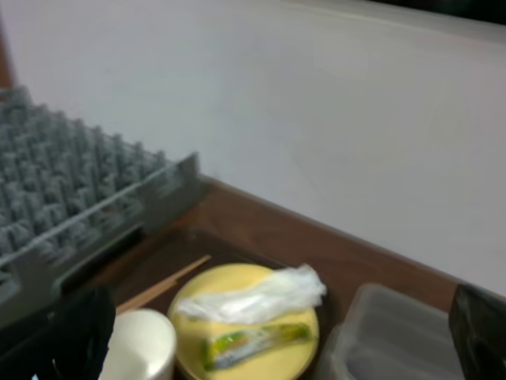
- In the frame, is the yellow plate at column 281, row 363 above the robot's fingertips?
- No
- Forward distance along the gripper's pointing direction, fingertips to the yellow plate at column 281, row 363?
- 8.3 inches
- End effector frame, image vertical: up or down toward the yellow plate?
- Down
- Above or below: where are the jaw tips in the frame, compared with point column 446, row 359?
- Above
